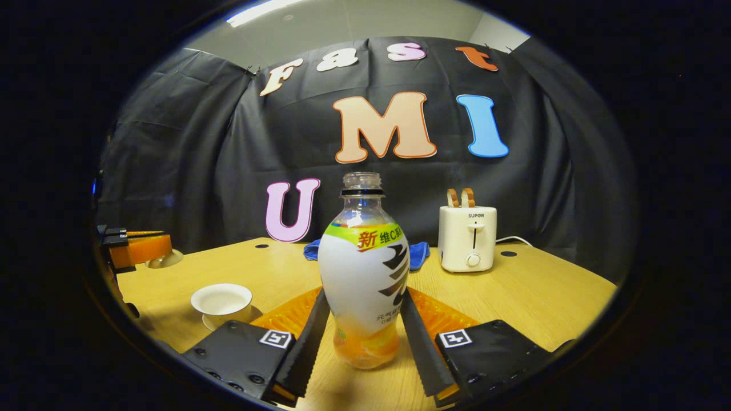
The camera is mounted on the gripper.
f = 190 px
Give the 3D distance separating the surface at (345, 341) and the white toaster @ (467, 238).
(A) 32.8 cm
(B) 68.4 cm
A
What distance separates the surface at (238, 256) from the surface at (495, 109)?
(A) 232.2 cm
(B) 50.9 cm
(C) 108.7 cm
C
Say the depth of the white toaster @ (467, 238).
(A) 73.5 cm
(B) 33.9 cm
B
